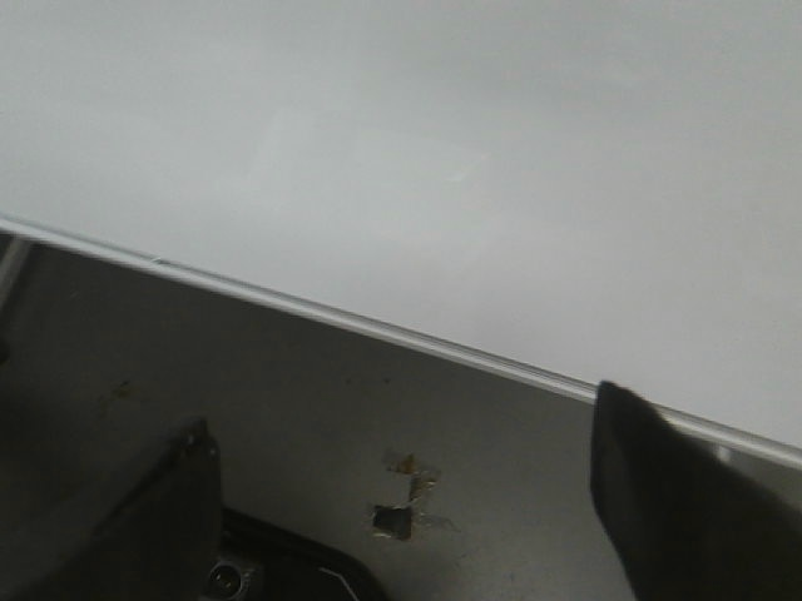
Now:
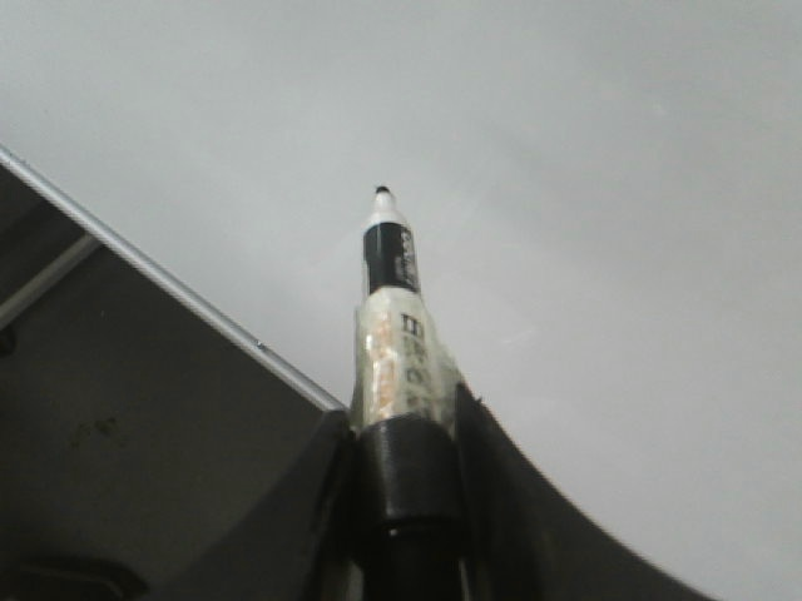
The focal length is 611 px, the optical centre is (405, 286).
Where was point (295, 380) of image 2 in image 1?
[208, 282]
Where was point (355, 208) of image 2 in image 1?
[174, 78]
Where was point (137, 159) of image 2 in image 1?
out of view
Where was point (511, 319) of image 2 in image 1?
[368, 137]
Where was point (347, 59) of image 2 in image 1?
out of view
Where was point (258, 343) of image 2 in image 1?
[160, 259]
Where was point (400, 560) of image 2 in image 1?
moved
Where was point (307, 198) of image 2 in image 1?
[126, 87]
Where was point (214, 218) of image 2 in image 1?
[58, 147]
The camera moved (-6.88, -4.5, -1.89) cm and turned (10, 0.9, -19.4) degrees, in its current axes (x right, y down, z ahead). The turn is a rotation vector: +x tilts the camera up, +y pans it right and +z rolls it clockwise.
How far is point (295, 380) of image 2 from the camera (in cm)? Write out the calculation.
Match in image 1: (208, 282)
Lens distortion: small
With the camera's turn undone = (208, 282) rotated by (-10, -0.9, 19.4) degrees = (191, 320)
Shift in x = 191 - 295 = -104 px
Pixels from centre = 191 - 405 = -214 px
Depth = (focal length × move right - pixels from centre × move ahead) / shift = (611 × (-6.88) - (-214) × (-1.89)) / (-104) = (-4203.68 - 404.46) / (-104) = -4608.14 / (-104) = 44.3 cm
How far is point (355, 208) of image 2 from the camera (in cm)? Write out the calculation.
Match in image 1: (174, 78)
Lens distortion: small
With the camera's turn undone = (174, 78) rotated by (-10, -0.9, 19.4) degrees = (237, 127)
Shift in x = 237 - 355 = -118 px
Pixels from centre = 237 - 405 = -168 px
Depth = (focal length × move right - pixels from centre × move ahead) / shift = (611 × (-6.88) - (-168) × (-1.89)) / (-118) = (-4203.68 - 317.52) / (-118) = -4521.2 / (-118) = 38.3 cm
